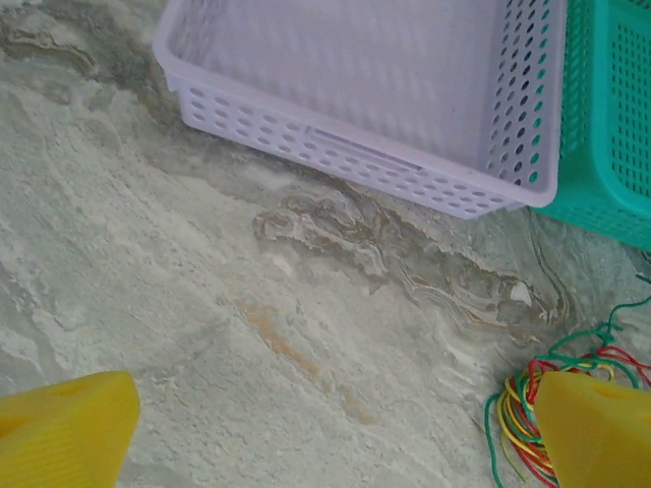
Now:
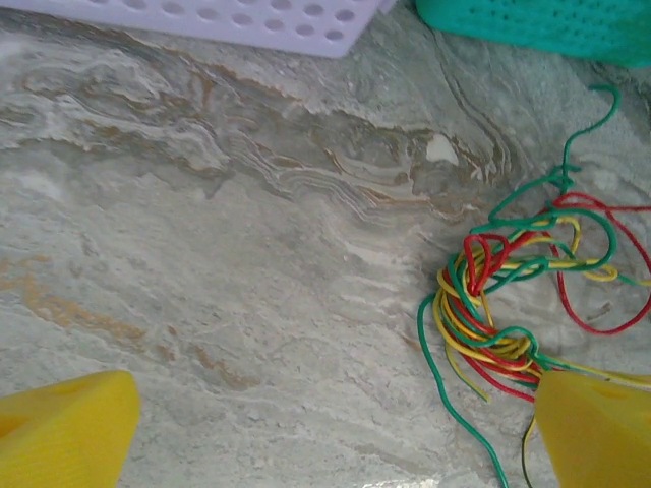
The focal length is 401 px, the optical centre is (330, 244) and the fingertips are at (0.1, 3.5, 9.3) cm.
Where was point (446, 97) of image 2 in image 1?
[530, 257]
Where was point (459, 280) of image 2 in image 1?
[521, 389]
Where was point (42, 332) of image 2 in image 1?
[264, 354]
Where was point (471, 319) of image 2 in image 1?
[525, 420]
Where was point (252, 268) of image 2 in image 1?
[387, 346]
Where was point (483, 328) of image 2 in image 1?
[532, 428]
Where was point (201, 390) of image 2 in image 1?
[342, 417]
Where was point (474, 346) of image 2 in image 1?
[522, 439]
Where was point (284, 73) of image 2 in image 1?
[430, 222]
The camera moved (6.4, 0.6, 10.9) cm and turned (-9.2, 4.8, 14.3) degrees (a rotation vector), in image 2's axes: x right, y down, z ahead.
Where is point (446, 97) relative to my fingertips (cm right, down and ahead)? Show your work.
Same point in image 1: (530, 257)
Lens distortion: small
With the camera's turn undone = (530, 257) rotated by (9.2, -4.8, -14.3) degrees = (482, 149)
Parallax in y = 149 - 97 = 52 px
Pixels from centre = 149 - 244 = -95 px
Depth = (focal length * move down - pixels from centre * move ahead) / parallax = (401 * 0.6 - (-95) * 10.9) / 52 = (240.6 - (-1035.5)) / 52 = 1276.1 / 52 = 24.5 cm
Right of the camera = (x - centre x) * depth / focal length = (446 - 330) * 24.5 / 401 = 7.1 cm
Down from the camera = (y - centre y) * depth / focal length = (97 - 244) * 24.5 / 401 = -9.0 cm
Offset = (right, down, depth) - fingertips = (7.1, -9.0, 24.5) - (0.1, 3.5, 9.3) = (7.0, -12.5, 15.2) cm
Would the fingertips close on that exact spot? no
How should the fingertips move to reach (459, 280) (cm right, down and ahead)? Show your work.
Same point in image 1: (521, 389)
Lens distortion: small
With the camera's turn undone = (521, 389) rotated by (9.2, -4.8, -14.3) degrees = (496, 273)
Parallax in x = 496 - 459 = 37 px
Pixels from centre = 496 - 330 = 166 px
Depth = (focal length * move right - pixels from centre * move ahead) / parallax = (401 * 6.4 - 166 * 10.9) / 37 = (2566.4 - 1809.4) / 37 = 757 / 37 = 20.5 cm
Right of the camera = (x - centre x) * depth / focal length = (459 - 330) * 20.5 / 401 = 6.6 cm
Down from the camera = (y - centre y) * depth / focal length = (280 - 244) * 20.5 / 401 = 1.8 cm
Offset = (right, down, depth) - fingertips = (6.6, 1.8, 20.5) - (0.1, 3.5, 9.3) = (6.5, -1.7, 11.2) cm
Would the fingertips close on that exact spot? no
